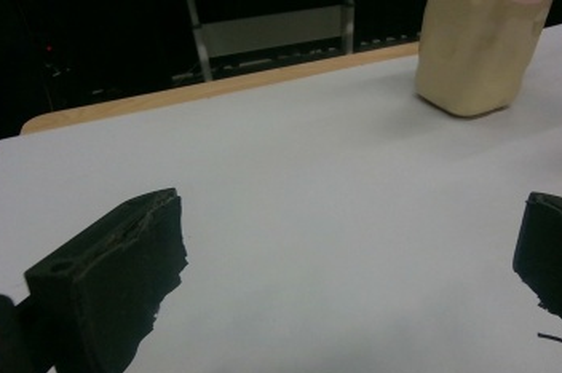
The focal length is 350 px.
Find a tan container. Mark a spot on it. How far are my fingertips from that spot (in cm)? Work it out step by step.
Where the fingertips would meet: at (347, 211), depth ~ 11.2 cm
Tan container: at (481, 34), depth ~ 27.9 cm
Forward = object depth - fingertip depth = 27.9 - 11.2 = 16.7 cm
Right of the fingertips ~ 12.5 cm
Down from the fingertips ~ -13.4 cm
Straight-line distance = sqrt(forward**2 + right**2 + down**2) = sqrt(16.7**2 + 12.5**2 + (-13.4)**2) = 24.8 cm
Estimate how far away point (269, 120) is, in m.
0.34
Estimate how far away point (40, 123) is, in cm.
39.2
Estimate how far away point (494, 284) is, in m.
0.19
